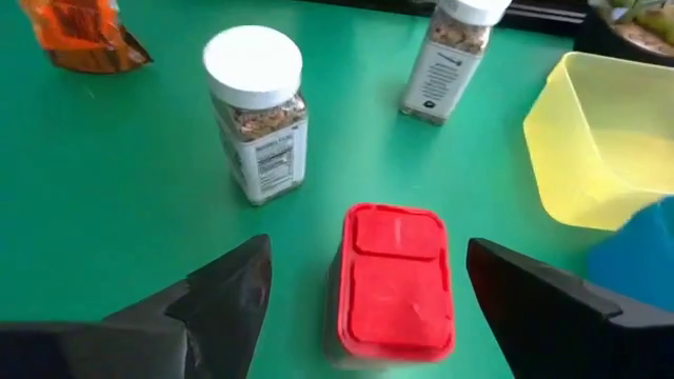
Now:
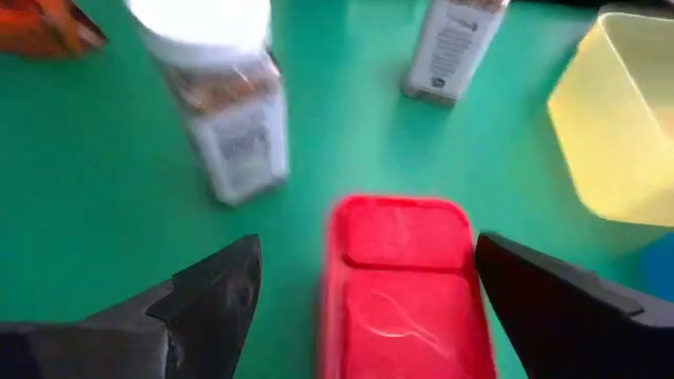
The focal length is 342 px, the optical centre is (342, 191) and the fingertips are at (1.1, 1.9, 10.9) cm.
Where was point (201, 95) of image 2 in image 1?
[248, 125]
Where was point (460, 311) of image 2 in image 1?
[436, 288]
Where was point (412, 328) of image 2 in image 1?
[401, 300]
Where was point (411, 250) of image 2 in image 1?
[402, 243]
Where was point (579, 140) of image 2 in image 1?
[546, 156]
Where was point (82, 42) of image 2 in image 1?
[131, 62]
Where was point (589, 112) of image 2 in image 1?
[553, 135]
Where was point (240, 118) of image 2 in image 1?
[275, 141]
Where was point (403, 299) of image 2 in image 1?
[396, 278]
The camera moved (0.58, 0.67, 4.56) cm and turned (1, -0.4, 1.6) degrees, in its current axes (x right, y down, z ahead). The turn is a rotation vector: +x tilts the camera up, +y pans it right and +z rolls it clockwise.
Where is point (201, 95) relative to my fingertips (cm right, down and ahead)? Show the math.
In image 1: (248, 125)
Lens distortion: small
With the camera's turn undone = (248, 125) rotated by (-1, 0.4, -1.6) degrees = (249, 134)
Parallax in x = 249 − 201 = 48 px
Pixels from centre = 249 − 342 = -93 px
Depth = (focal length × move right − pixels from centre × move ahead) ÷ parallax = (342 × 0.58 − (-93) × 4.56) ÷ 48 = (198.36 − (-424.08)) ÷ 48 = 622.44 ÷ 48 = 13.0 cm
Right of the camera = (x − centre x) × depth ÷ focal length = (201 − 342) × 13.0 ÷ 342 = -5.4 cm
Down from the camera = (y − centre y) × depth ÷ focal length = (95 − 191) × 13.0 ÷ 342 = -3.6 cm
Offset = (right, down, depth) − fingertips = (-5.4, -3.6, 13.0) − (1.1, 1.9, 10.9) = (-6.5, -5.5, 2.1) cm
Between the fingers? no
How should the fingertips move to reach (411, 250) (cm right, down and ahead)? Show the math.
In image 1: (402, 243)
Lens distortion: small
With the camera's turn undone = (402, 243) rotated by (-1, 0.4, -1.6) degrees = (406, 247)
Parallax in x = 406 − 411 = -5 px, too small to triangulate
Depth ≈ 10.5 cm
Right of the camera = (x − centre x) × depth ÷ focal length = (411 − 342) × 10.5 ÷ 342 = 2.1 cm
Down from the camera = (y − centre y) × depth ÷ focal length = (250 − 191) × 10.5 ÷ 342 = 1.8 cm
Offset = (right, down, depth) − fingertips = (2.1, 1.8, 10.5) − (1.1, 1.9, 10.9) = (1.0, -0.1, -0.4) cm
Between the fingers? yes
